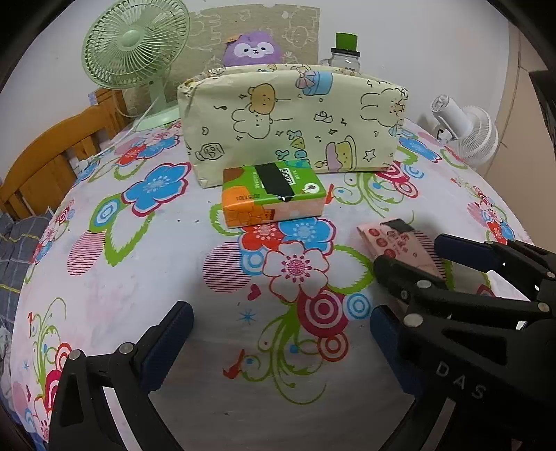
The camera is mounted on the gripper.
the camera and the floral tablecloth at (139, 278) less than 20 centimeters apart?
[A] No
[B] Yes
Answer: [B]
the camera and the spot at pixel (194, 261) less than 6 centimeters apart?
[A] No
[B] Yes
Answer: [A]
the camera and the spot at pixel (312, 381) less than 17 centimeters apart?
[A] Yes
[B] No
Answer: [A]
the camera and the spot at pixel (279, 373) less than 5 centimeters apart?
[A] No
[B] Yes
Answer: [A]
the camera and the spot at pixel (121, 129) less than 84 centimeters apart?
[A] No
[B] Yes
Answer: [B]
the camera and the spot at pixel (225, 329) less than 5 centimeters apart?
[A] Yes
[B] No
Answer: [B]
